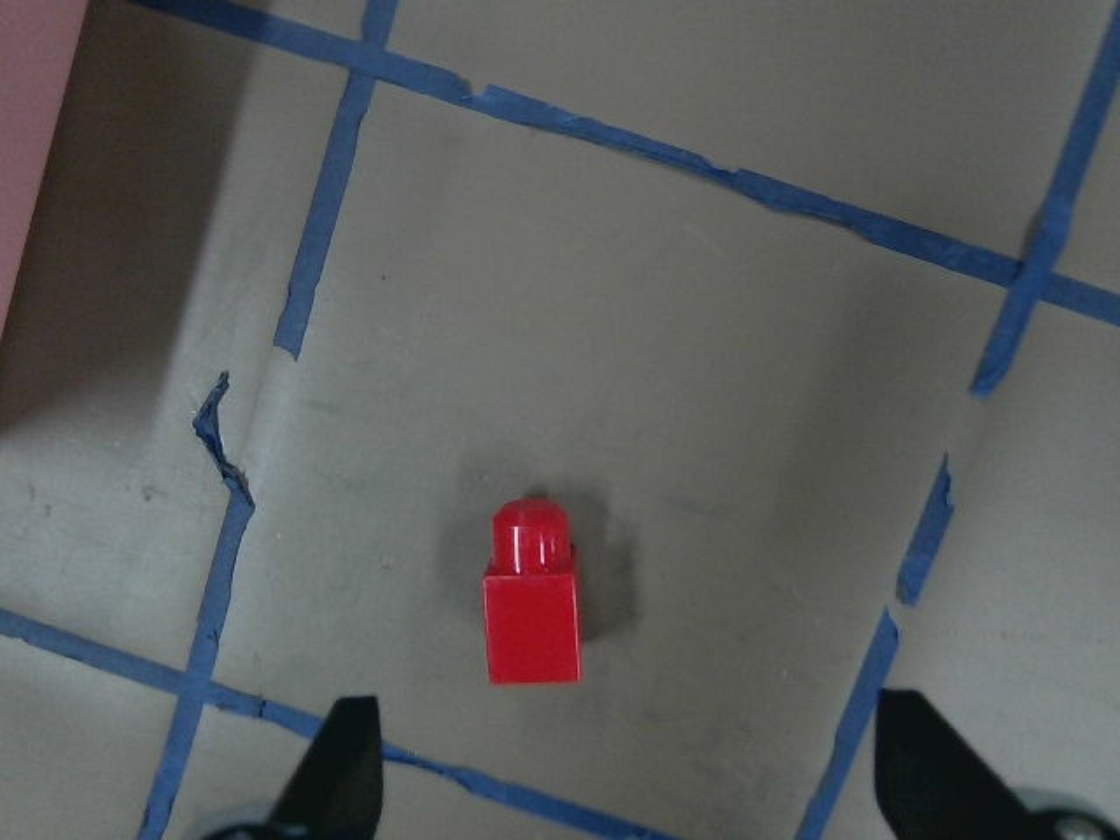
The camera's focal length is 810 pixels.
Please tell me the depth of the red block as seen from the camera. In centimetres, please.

26.6

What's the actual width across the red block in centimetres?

3.0

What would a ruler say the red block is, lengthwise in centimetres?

6.0

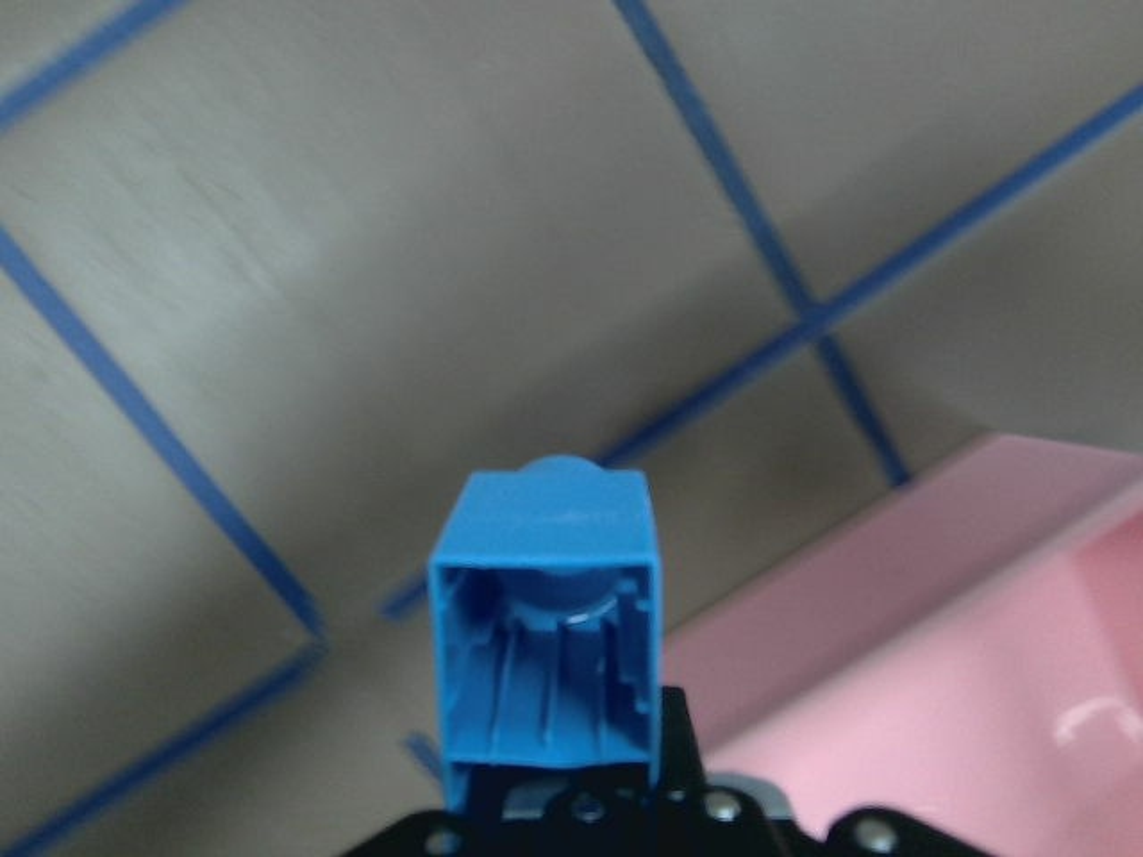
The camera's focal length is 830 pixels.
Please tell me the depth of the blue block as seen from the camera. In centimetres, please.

13.2

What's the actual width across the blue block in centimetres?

3.6

